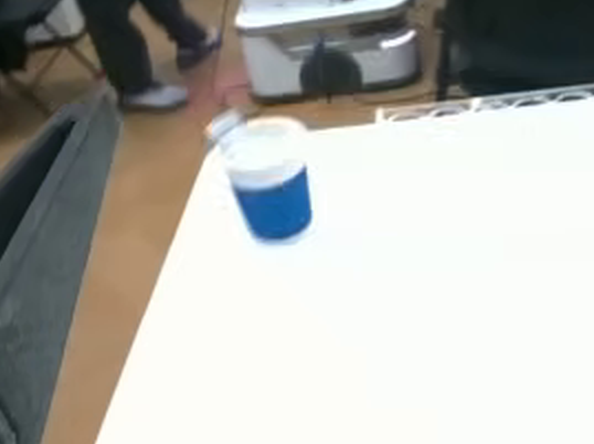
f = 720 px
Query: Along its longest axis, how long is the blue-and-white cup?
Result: 0.104 metres
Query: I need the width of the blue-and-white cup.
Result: 0.064 metres
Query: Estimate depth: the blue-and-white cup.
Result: 0.619 metres
